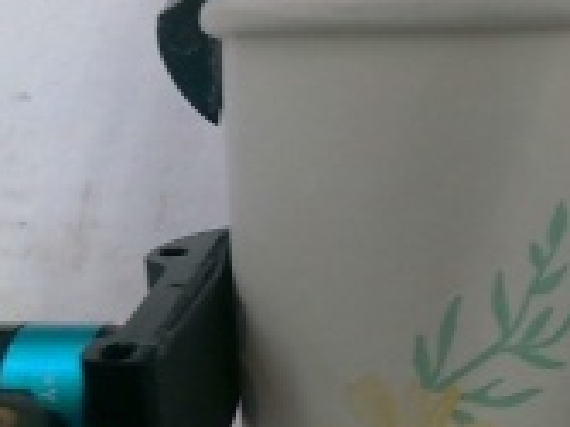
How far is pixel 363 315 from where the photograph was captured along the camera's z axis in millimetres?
69

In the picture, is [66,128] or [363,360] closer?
[363,360]

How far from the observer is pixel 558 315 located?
67mm

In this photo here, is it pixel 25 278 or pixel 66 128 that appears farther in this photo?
pixel 66 128

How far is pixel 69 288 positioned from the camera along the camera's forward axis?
217 mm

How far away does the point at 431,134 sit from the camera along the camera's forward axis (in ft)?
0.207

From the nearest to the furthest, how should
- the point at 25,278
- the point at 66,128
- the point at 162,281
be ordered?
the point at 162,281 < the point at 25,278 < the point at 66,128

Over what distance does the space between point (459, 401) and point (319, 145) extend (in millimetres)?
27

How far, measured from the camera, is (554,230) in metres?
0.065

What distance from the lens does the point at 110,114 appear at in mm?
246

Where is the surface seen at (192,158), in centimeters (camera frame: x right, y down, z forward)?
(-2.8, -1.7, 23.7)

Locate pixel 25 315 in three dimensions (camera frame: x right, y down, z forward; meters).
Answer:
(-0.071, 0.029, 0.214)

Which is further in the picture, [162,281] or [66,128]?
[66,128]

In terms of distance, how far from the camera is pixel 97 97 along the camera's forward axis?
0.819ft

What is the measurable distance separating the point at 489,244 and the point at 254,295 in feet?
0.087

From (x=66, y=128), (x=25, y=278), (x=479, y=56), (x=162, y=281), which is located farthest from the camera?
(x=66, y=128)

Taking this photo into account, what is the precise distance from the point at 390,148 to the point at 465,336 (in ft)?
0.061

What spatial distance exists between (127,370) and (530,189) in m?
0.039

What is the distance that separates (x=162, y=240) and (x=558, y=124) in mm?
172

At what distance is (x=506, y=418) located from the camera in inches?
2.69

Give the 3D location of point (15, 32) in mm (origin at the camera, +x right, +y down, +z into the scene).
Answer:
(-88, -59, 263)

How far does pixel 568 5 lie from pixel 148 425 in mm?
51

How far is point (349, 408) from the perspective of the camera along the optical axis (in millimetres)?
72
